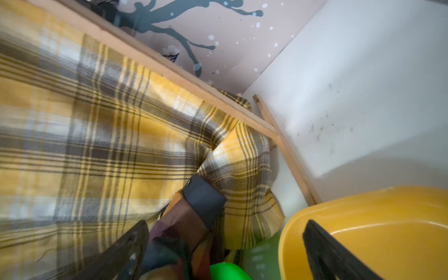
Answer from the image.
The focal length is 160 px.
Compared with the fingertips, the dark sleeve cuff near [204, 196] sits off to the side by four centimetres to the left.
